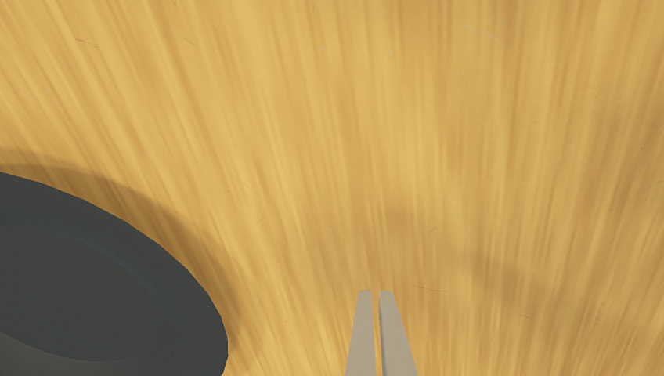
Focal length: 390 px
What distance is pixel [66, 128] from the robot's fingertips?
A: 5.1in B: 2.5in
=> A
Sideways adjustment for pixel [84, 234]?
A: right 4.6in B: left 4.6in
=> B
Given the gripper's current pointing direction, how far ahead of the fingertips is the plate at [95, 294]?
A: 1.8in B: 3.1in C: 9.5in D: 5.4in
=> A
If the gripper were to line up with the plate, would it shift left or right?
A: right B: left
=> B
With 0.67in more along my pointing direction, would I still be short of pixel [84, 234]?
A: Yes B: No
=> A
what sideways move puts the gripper in line with pixel [616, 102]?
A: left 3.2in B: right 3.2in
=> B
tcp to pixel [616, 102] along the approach axis, how far
A: 4.1in B: 8.3in C: 2.0in D: 16.8in
=> C
